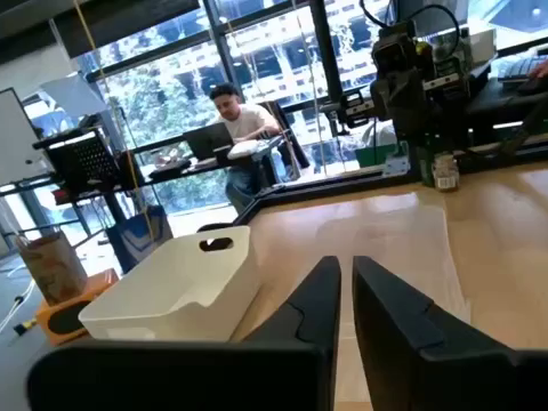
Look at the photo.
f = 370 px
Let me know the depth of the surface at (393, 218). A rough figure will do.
0.59 meters, roughly.
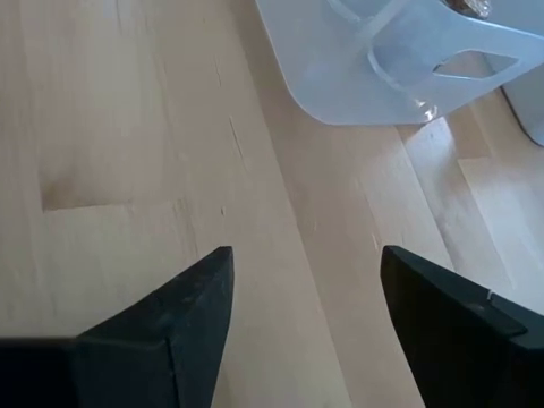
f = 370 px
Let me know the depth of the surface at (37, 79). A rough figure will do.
0.14 meters, roughly.
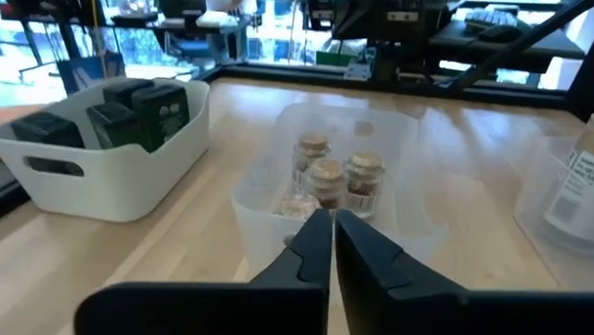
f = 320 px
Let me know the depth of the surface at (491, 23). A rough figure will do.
0.89 meters, roughly.
